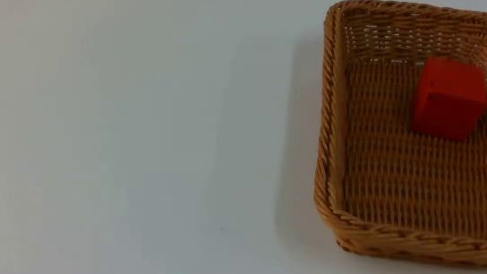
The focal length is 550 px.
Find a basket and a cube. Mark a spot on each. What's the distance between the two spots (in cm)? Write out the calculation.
Basket: pixel (328, 167), depth ≈ 43.4 cm
Cube: pixel (449, 98), depth ≈ 48.3 cm
Offset in the image plane ≈ 13.1 cm
Depth offset = 48.3 - 43.4 = 4.9 cm
Distance = √(offset in the image plane² + depth offset²) = √(13.1² + 4.9²) = 14.0 cm
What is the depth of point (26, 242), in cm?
47.1
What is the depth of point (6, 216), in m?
0.488
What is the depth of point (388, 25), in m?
0.579
